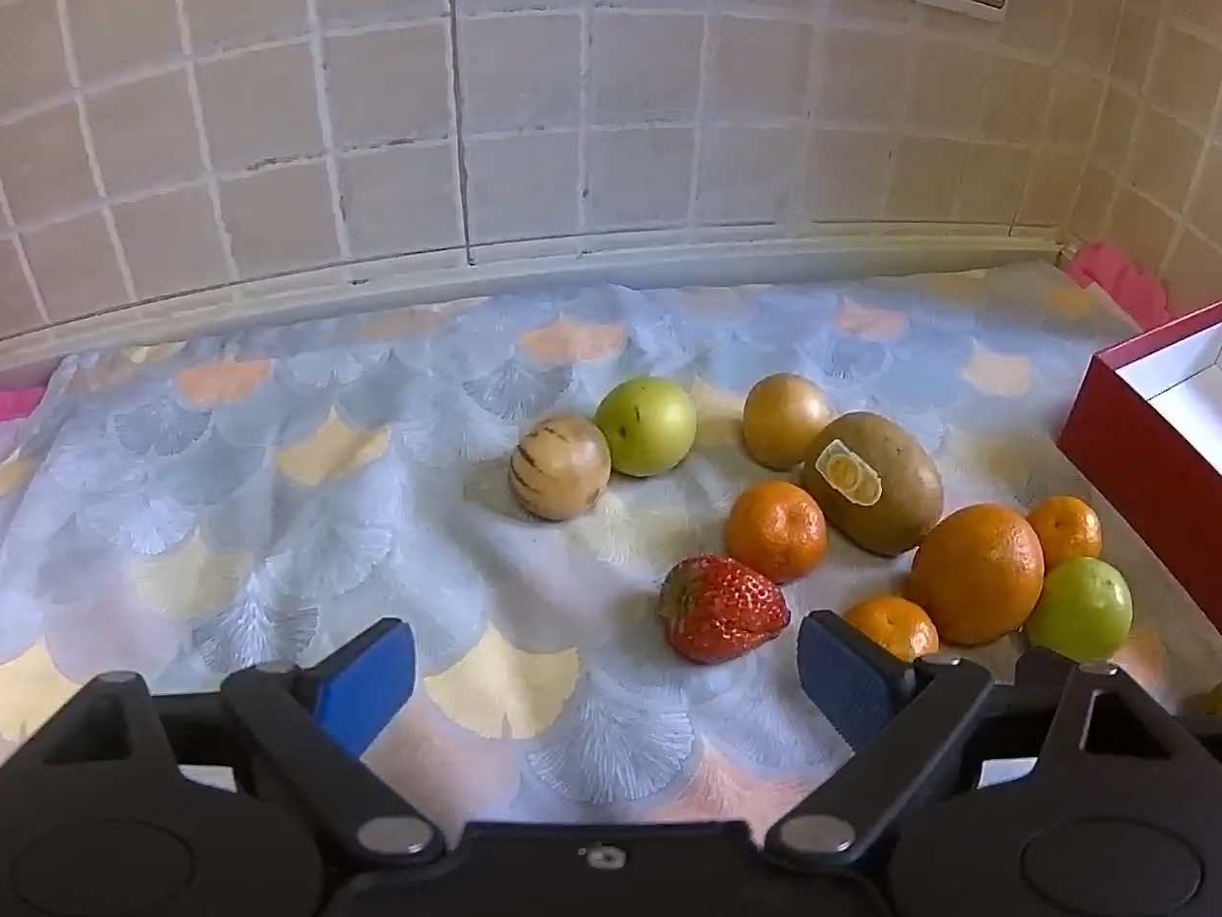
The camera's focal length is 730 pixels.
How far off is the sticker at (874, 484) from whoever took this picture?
I'd say 11.4 in.
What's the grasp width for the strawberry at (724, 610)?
It measures about 1.7 in.
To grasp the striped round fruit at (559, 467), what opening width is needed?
1.7 in
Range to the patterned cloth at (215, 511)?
It's about 11.9 in away.
